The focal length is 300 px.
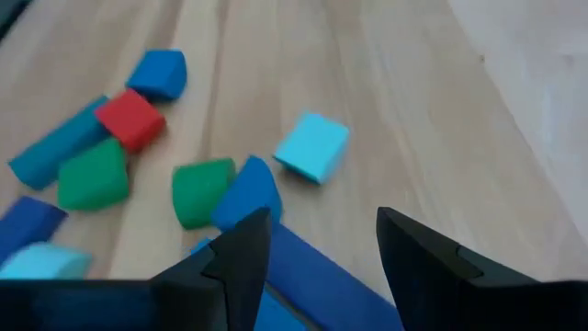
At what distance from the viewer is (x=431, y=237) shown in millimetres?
78

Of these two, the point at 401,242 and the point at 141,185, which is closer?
the point at 401,242

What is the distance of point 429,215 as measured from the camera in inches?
6.09

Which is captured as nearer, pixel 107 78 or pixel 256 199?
pixel 256 199

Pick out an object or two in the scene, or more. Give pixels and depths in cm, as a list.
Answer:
- dark blue bar [316, 281]: 13.2 cm
- light blue cube [312, 146]: 16.5 cm

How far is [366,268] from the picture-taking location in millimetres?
145

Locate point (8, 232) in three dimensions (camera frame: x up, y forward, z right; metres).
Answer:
(-0.036, 0.164, -0.159)

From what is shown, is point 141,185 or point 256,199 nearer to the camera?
point 256,199

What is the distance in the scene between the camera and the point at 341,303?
12.6 cm

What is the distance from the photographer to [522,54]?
8.03 inches

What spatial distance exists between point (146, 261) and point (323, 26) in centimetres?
21.5

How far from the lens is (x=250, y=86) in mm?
219

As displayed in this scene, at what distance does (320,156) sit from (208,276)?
110 mm

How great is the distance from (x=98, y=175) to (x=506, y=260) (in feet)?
0.71

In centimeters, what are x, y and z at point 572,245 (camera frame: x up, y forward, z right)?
(-3.7, 14.0, 13.1)

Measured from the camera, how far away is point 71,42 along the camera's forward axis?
10.87 inches

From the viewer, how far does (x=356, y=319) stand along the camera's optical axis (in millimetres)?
123

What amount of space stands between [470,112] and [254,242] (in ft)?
0.56
